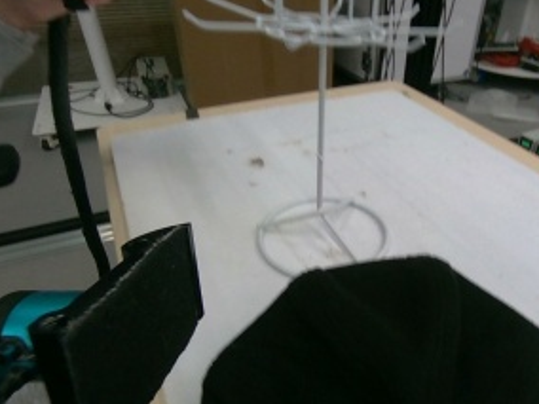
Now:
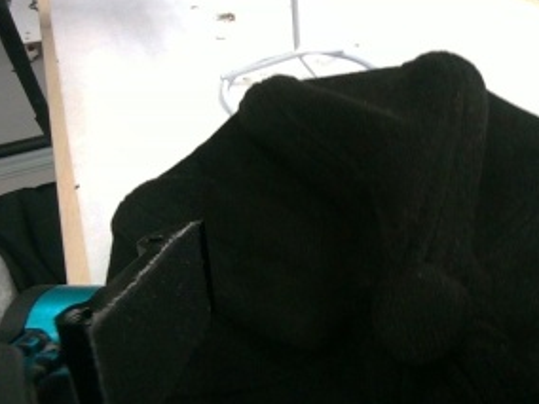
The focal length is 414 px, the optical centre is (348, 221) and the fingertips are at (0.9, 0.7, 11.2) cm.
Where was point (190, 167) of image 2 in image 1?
[257, 337]
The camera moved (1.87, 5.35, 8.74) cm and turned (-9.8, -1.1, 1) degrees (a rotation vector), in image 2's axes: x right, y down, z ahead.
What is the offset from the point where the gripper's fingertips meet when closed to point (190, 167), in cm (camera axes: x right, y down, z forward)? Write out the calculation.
Same point in image 1: (257, 337)
Lens distortion: small
Corrected for the turn = (257, 337) rotated by (9.8, 1.1, -1) degrees = (269, 265)
Disparity in y = 265 - 167 = 98 px
Pixels from centre = 265 - 221 = 44 px
Depth = (focal length * move down - pixels from centre * move ahead) / disparity = (414 * 5.35 - 44 * 8.74) / 98 = (2214.9 - 384.56) / 98 = 1830.34 / 98 = 18.7 cm
Right of the camera = (x - centre x) * depth / focal length = (190 - 348) * 18.7 / 414 = -7.1 cm
Down from the camera = (y - centre y) * depth / focal length = (167 - 221) * 18.7 / 414 = -2.4 cm
From the fingertips = (right, down, depth) - fingertips = (-7.1, -2.4, 18.7) - (0.9, 0.7, 11.2) = (-8.0, -3.1, 7.5) cm
Is that point where the fingertips would close? no
